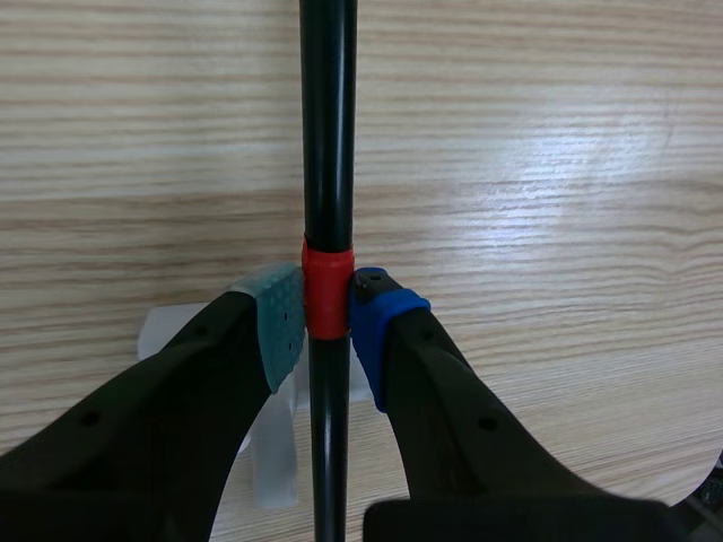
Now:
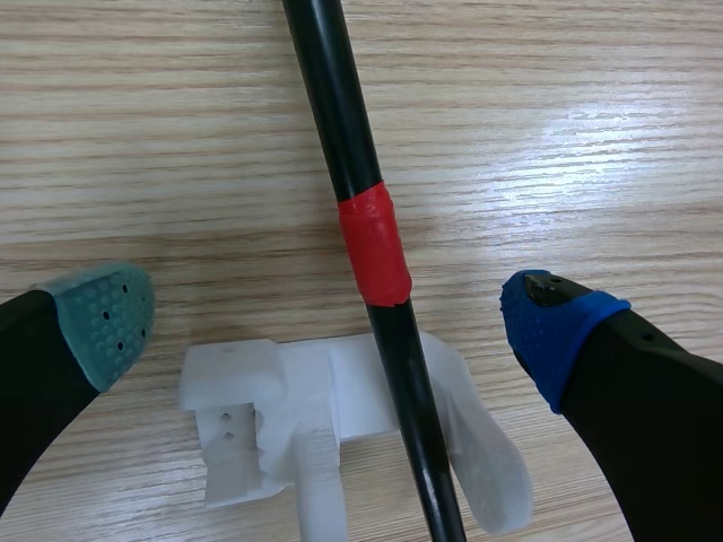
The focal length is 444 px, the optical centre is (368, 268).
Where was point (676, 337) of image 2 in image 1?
[625, 309]
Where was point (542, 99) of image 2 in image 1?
[480, 76]
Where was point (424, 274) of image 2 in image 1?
[380, 241]
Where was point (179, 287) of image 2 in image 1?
[141, 249]
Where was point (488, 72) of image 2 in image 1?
[428, 49]
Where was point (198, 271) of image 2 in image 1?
[160, 234]
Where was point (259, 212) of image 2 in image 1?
[218, 177]
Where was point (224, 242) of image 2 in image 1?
[185, 205]
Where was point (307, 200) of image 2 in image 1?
[264, 166]
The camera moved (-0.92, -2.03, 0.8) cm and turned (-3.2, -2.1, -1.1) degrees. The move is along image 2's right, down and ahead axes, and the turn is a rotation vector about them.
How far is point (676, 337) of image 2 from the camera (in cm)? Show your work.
In image 1: (625, 309)
Lens distortion: small
With the camera's turn undone = (625, 309) rotated by (3.2, 2.1, 1.1) degrees = (646, 290)
Parallax in y = 290 - 337 = -47 px
Pixels from centre = 290 - 268 = 22 px
Depth = (focal length · move down - pixels from centre · move ahead) / parallax = (444 · (-2.03) - 22 · 0.8) / (-47) = (-901.32 - 17.6) / (-47) = -918.92 / (-47) = 19.6 cm
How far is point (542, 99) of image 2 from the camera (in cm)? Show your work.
In image 1: (480, 76)
Lens distortion: small
With the camera's turn undone = (480, 76) rotated by (3.2, 2.1, 1.1) degrees = (505, 46)
Parallax in y = 46 - 99 = -53 px
Pixels from centre = 46 - 268 = -222 px
Depth = (focal length · move down - pixels from centre · move ahead) / parallax = (444 · (-2.03) - (-222) · 0.8) / (-53) = (-901.32 - (-177.6)) / (-53) = -723.72 / (-53) = 13.7 cm
